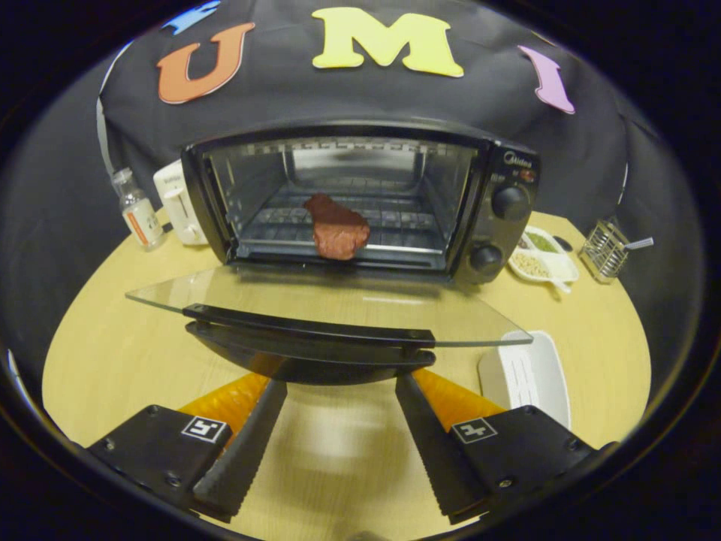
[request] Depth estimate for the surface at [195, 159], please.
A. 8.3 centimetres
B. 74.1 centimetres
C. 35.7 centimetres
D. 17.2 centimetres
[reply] D
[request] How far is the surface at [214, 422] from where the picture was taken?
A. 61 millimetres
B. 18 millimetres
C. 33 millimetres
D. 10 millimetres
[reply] A
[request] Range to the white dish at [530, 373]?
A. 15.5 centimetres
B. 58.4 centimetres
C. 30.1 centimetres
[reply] A
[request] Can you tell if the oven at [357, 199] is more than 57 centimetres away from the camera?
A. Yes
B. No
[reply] B
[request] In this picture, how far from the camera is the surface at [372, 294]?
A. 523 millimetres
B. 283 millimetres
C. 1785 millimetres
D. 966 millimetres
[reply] B
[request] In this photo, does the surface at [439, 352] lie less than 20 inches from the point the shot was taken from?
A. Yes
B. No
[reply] A
